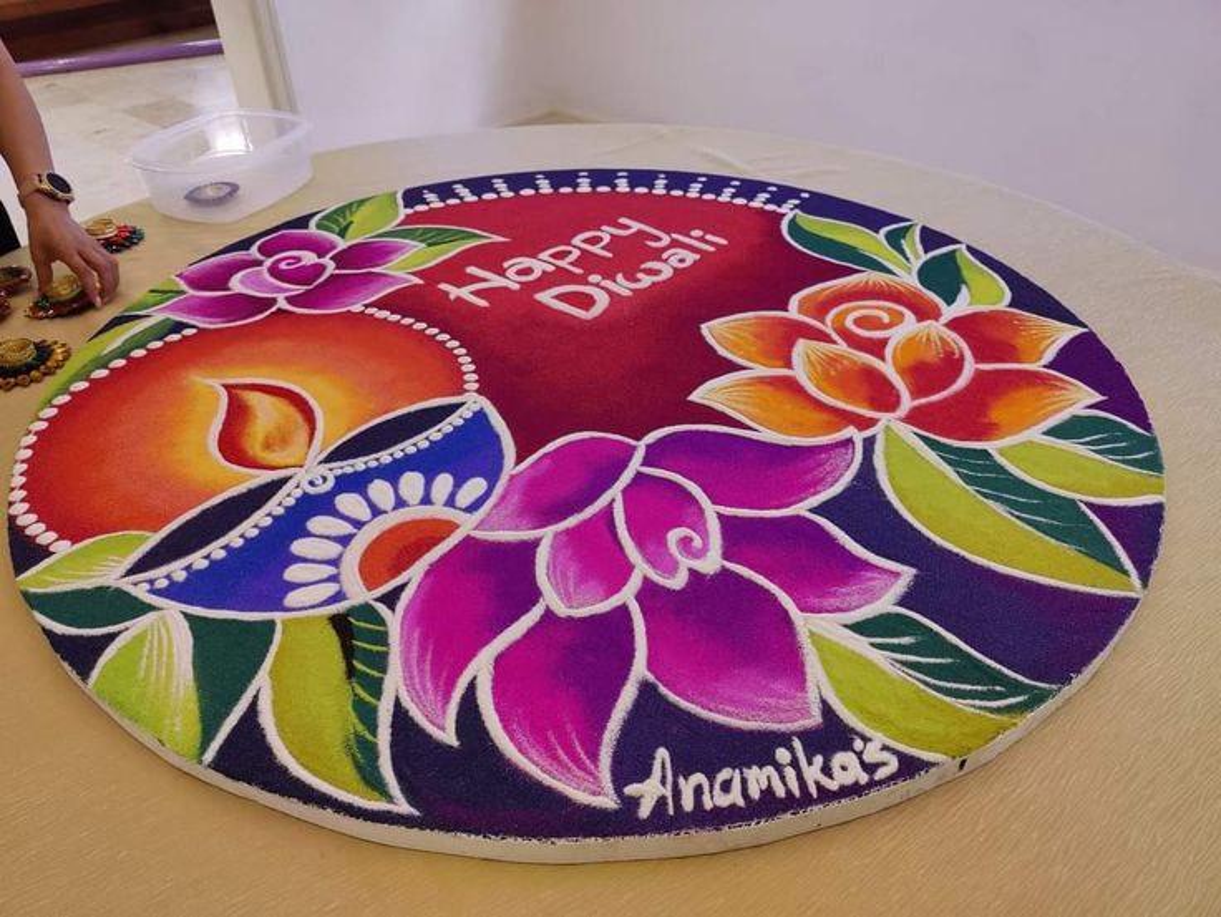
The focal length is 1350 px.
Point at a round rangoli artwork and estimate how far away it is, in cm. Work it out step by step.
Location: (589, 509)
Opposite edges: (9, 526), (1162, 501)
Apparent size = √((1162 − 9)² + (526 − 501)²) = 1153 px
True size ≈ 87.5 cm
Depth = focal length × true size / apparent size = 1350 × 87.5 / 1153 = 102.5 cm
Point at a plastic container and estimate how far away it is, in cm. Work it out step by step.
Location: (224, 164)
Opposite edges: (141, 178), (307, 150)
Apparent size = √((307 − 141)² + (178 − 150)²) = 168 px
True size ≈ 19.2 cm
Depth = focal length × true size / apparent size = 1350 × 19.2 / 168 = 154.3 cm
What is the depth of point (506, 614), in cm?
93.7
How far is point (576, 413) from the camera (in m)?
1.134
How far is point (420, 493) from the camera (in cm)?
104.4
